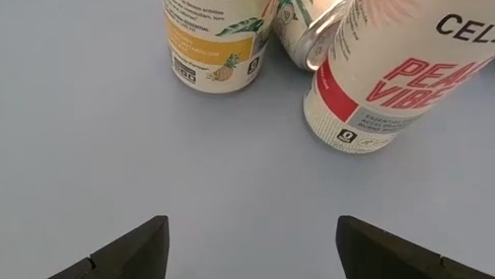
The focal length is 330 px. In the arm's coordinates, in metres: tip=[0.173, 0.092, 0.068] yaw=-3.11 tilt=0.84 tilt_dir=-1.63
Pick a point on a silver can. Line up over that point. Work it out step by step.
Silver can: at (313, 7)
Going straight down, the gripper lands at: (229, 270)
Gap right in the picture ≈ 0.036 m
Gap up in the picture ≈ 0.119 m
Picture right, in the arm's axes = (cos(yaw), sin(yaw)) = (cos(-3.11), sin(-3.11)) = (-1.000, -0.032)
Picture up, in the arm's axes = (-sin(yaw), cos(yaw)) = (0.032, -1.000)
Move = gap right * picture right + gap up * picture up = 0.036 * (-1.000, -0.032) + 0.119 * (0.032, -1.000) = (-0.032, -0.120) m
Goal = tip + move = (0.173, 0.092) + (-0.032, -0.120) = (0.141, -0.028) m
Length of the move = sqrt((-0.032)^2 + (-0.120)^2) = 0.124 m
Lined up before the move (within 0.02 m)? 0.124 >= 0.02, so no
